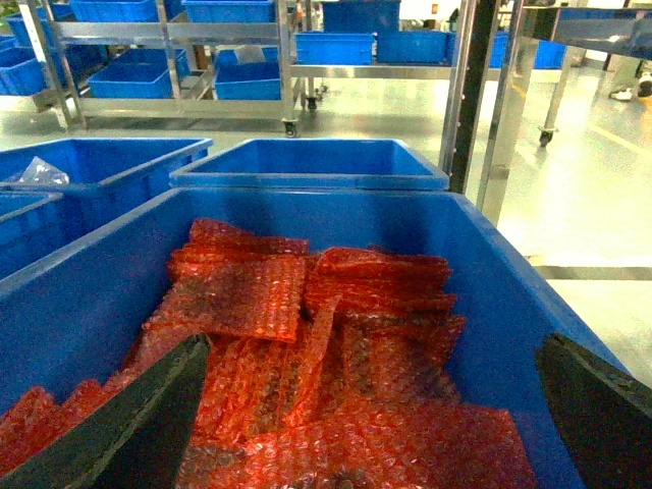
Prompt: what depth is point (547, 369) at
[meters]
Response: About 0.096 meters.

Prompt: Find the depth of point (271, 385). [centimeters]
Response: About 29.9 centimeters.

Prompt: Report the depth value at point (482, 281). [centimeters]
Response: About 34.1 centimeters.

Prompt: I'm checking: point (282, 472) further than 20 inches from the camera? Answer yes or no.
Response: No.

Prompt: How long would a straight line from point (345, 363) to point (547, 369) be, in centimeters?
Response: About 24.7 centimeters.

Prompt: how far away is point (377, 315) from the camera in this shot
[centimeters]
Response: About 39.0 centimeters.

